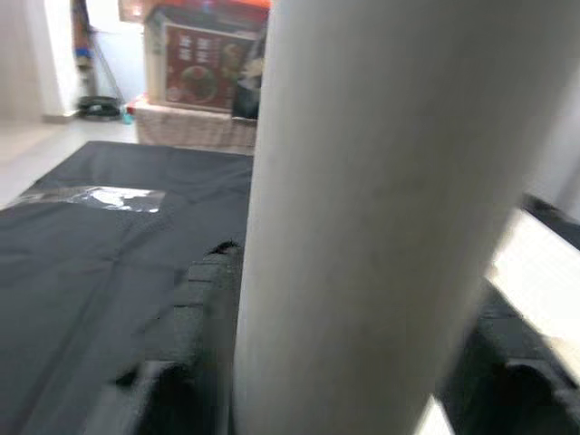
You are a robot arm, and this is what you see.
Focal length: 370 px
How far does the camera sit from the surface at x=451, y=288?
~5.6 cm
How far does the camera sit from the surface at x=149, y=60?
~92.1 cm
How far does the camera sit from the surface at x=79, y=264?
~31.9 cm
How far does the camera sit from the surface at x=376, y=208?
~5.1 cm
